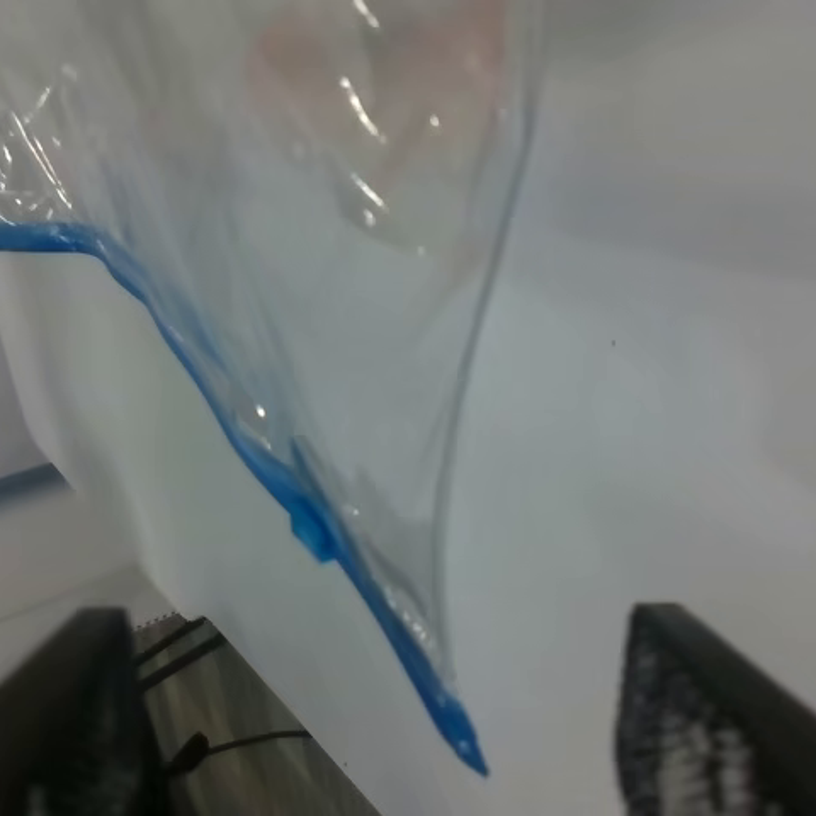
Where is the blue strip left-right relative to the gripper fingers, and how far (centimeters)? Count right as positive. -0.8
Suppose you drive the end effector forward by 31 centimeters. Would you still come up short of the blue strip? No
